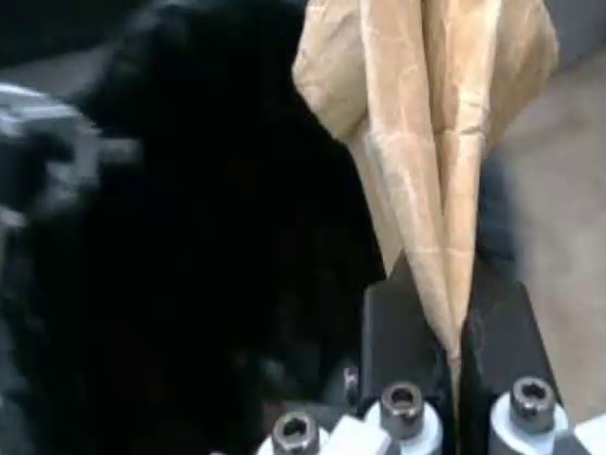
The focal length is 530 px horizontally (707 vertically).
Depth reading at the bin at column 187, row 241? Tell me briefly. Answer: Close to 15.5 inches.
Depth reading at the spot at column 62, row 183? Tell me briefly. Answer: Close to 12.9 inches.
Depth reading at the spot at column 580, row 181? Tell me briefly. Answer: Close to 29.8 inches.
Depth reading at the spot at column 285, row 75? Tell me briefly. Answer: Close to 14.6 inches.
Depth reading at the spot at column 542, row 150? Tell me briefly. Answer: Close to 31.8 inches.
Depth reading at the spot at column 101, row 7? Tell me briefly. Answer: Close to 27.1 inches.
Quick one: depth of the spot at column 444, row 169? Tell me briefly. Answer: Somewhere near 4.6 inches.
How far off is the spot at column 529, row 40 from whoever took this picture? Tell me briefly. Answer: The depth is 5.3 inches.
